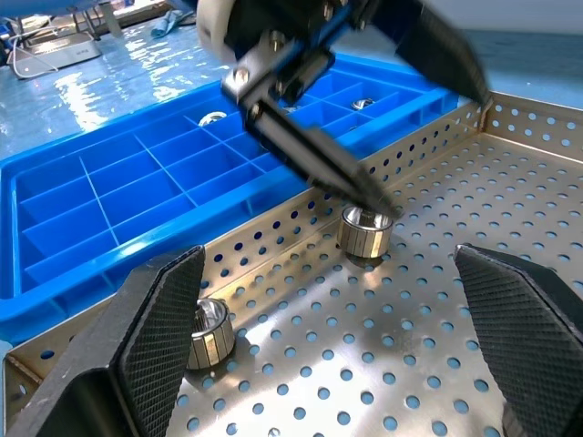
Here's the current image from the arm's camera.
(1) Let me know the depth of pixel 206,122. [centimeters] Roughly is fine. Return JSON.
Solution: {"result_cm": 39}
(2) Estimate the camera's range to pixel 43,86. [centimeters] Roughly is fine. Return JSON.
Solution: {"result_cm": 81}
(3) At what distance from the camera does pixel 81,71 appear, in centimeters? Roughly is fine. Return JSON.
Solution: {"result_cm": 87}
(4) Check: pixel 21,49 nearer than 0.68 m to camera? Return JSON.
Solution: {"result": false}
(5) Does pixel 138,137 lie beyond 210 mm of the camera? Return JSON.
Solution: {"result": true}
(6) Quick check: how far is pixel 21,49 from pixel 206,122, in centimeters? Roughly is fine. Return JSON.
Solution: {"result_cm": 88}
